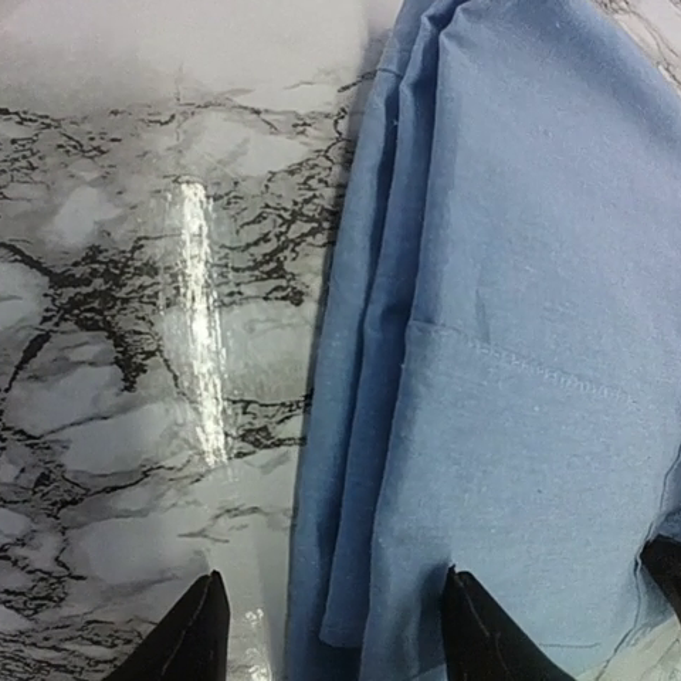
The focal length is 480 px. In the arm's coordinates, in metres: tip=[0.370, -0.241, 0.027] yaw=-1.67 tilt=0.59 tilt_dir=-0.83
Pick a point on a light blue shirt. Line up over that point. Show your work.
Light blue shirt: at (554, 291)
Where the gripper would land: (306, 567)
Offset right in the picture ≈ 0.065 m
Offset up in the picture ≈ 0.068 m
Picture right, in the arm's axes = (cos(yaw), sin(yaw)) = (cos(-1.67), sin(-1.67)) = (-0.099, -0.995)
Picture up, in the arm's axes = (-sin(yaw), cos(yaw)) = (0.995, -0.099)
Move = offset right · picture right + offset up · picture up = 0.065 · (-0.099, -0.995) + 0.068 · (0.995, -0.099) = (0.061, -0.071) m
Goal = tip + move = (0.370, -0.241) + (0.061, -0.071) = (0.431, -0.312) m
Length of the move = √(0.061² + (-0.071)²) = 0.094 m
Already lined up (within 0.02 m)? 0.094 ≥ 0.02, so no
